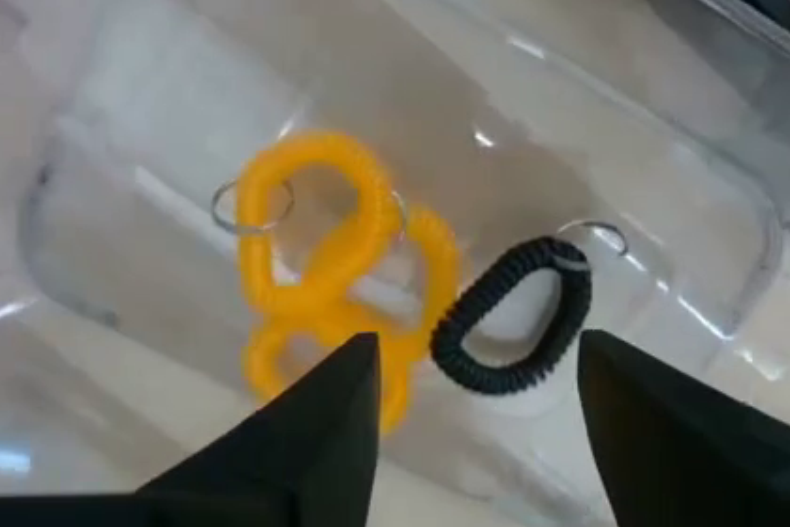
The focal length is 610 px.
Prompt: Suppose the black spring keychain near <546, 253> is pushed on its left side, camera view. Does it slide toward the orange spring keychain near <309, 309>?
Response: no

Prompt: If a strip of tape covers one side edge of the picture far enough to hide the black spring keychain near <546, 253> but not the orange spring keychain near <309, 309>, which edge is it on: right or left?
Response: right

